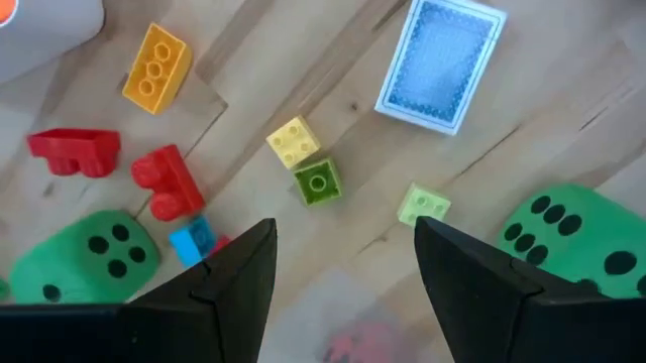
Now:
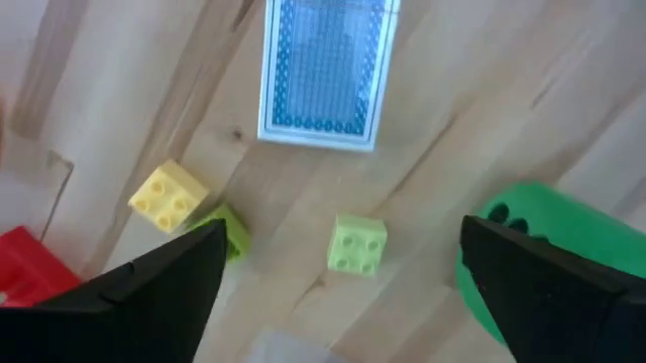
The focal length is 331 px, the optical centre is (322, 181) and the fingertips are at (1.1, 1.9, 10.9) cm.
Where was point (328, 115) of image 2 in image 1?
[430, 103]
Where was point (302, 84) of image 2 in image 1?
[416, 77]
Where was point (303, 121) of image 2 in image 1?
[411, 103]
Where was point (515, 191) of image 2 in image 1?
[558, 189]
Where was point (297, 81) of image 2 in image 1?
[413, 74]
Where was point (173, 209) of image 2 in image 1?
[299, 149]
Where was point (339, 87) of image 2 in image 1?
[443, 84]
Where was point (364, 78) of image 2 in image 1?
[462, 81]
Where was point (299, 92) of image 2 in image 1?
[413, 82]
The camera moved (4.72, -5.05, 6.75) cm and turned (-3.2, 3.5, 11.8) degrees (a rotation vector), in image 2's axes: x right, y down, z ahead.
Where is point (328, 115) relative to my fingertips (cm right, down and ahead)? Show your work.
Match in image 1: (430, 103)
Lens distortion: small
Corrected for the turn = (430, 103) rotated by (3.2, -3.5, -11.8) degrees = (390, 66)
Parallax in x = 390 - 328 = 62 px
Pixels from centre = 390 - 322 = 68 px
Depth = (focal length * move right - pixels from centre * move ahead) / parallax = (331 * 4.72 - 68 * 6.75) / 62 = (1562.32 - 459) / 62 = 1103.32 / 62 = 17.8 cm
Right of the camera = (x - centre x) * depth / focal length = (328 - 322) * 17.8 / 331 = 0.3 cm
Down from the camera = (y - centre y) * depth / focal length = (115 - 181) * 17.8 / 331 = -3.5 cm
From the fingertips = (right, down, depth) - fingertips = (0.3, -3.5, 17.8) - (1.1, 1.9, 10.9) = (-0.8, -5.4, 6.9) cm
Would the fingertips close on that exact spot? no
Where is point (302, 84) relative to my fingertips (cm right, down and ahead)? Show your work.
Match in image 1: (416, 77)
Lens distortion: small
Corrected for the turn = (416, 77) rotated by (3.2, -3.5, -11.8) degrees = (371, 43)
Parallax in x = 371 - 302 = 69 px
Pixels from centre = 371 - 322 = 49 px
Depth = (focal length * move right - pixels from centre * move ahead) / parallax = (331 * 4.72 - 49 * 6.75) / 69 = (1562.32 - 330.75) / 69 = 1231.57 / 69 = 17.8 cm
Right of the camera = (x - centre x) * depth / focal length = (302 - 322) * 17.8 / 331 = -1.1 cm
Down from the camera = (y - centre y) * depth / focal length = (84 - 181) * 17.8 / 331 = -5.2 cm
From the fingertips = (right, down, depth) - fingertips = (-1.1, -5.2, 17.8) - (1.1, 1.9, 10.9) = (-2.2, -7.1, 6.9) cm
Would the fingertips close on that exact spot? no
